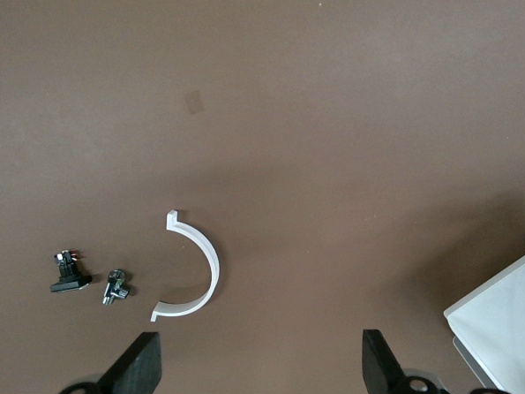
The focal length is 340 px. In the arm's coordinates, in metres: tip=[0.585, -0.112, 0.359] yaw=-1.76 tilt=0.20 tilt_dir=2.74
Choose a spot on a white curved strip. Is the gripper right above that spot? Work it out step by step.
White curved strip: pixel (213, 268)
Spot straight below the gripper: (288, 182)
Error right in the image: about -0.118 m
Error up in the image: about -0.133 m
Image right, in the arm's axes = (cos(yaw), sin(yaw)) = (cos(-1.76), sin(-1.76)) = (-0.188, -0.982)
Image up, in the arm's axes = (-sin(yaw), cos(yaw)) = (0.982, -0.188)
Move = error right * image right + error up * image up = -0.118 * (-0.188, -0.982) + (-0.133) * (0.982, -0.188) = (-0.108, 0.141) m
New position = tip + move = (0.585, -0.112) + (-0.108, 0.141) = (0.477, 0.029) m
Distance to move = sqrt((-0.108)^2 + 0.141^2) = 0.178 m
Lined up (within 0.02 m)? 0.178 >= 0.02, so no
